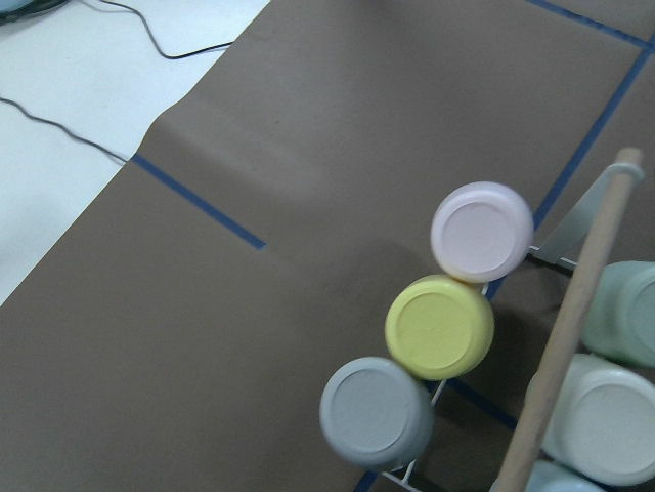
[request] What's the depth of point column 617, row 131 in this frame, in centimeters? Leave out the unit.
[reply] 47.7
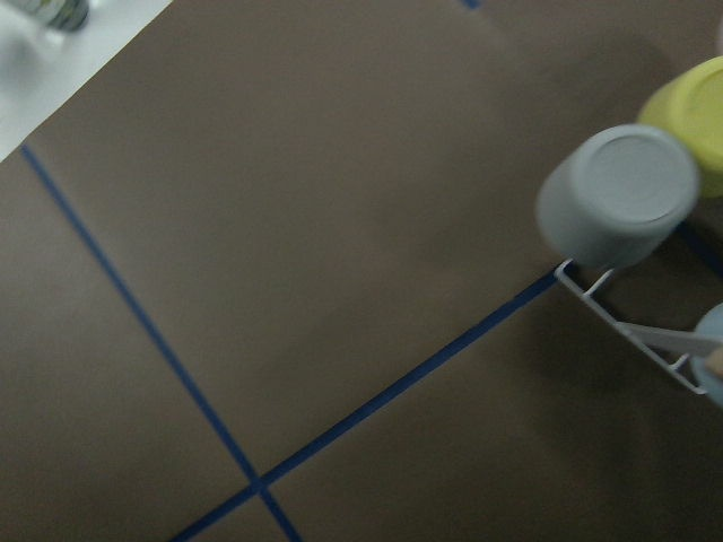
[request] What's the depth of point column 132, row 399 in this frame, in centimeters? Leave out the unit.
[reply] 47.6
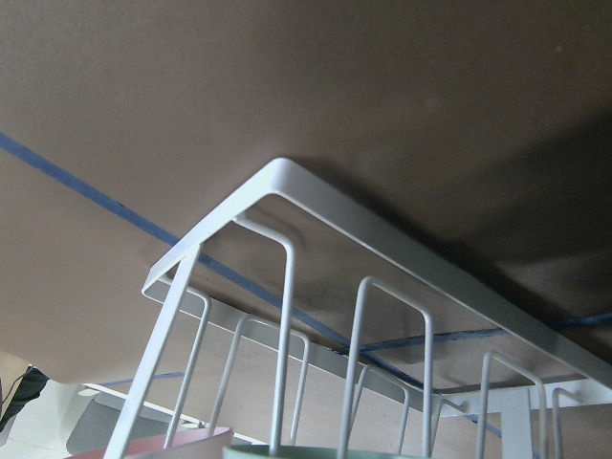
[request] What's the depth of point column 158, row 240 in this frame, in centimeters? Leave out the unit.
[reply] 21.0
